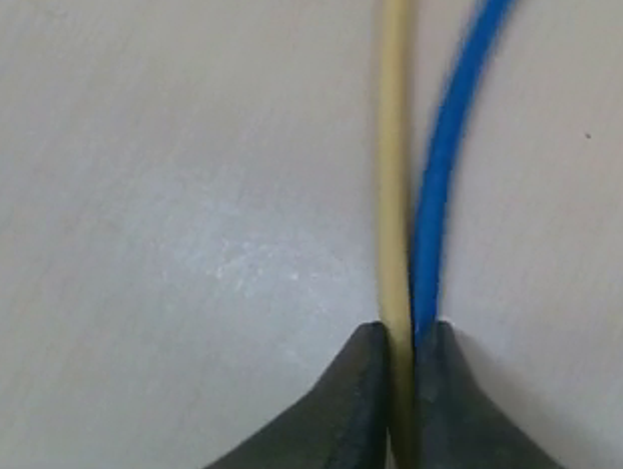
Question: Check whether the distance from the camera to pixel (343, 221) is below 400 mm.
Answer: Yes

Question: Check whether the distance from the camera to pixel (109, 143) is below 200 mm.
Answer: Yes

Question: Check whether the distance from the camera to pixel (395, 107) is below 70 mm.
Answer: No

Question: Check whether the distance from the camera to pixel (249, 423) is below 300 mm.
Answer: Yes

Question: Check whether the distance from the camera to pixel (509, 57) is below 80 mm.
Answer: No

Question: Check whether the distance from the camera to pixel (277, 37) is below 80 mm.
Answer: No

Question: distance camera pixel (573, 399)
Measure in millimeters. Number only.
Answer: 140

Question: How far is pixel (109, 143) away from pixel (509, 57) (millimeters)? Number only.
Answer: 85

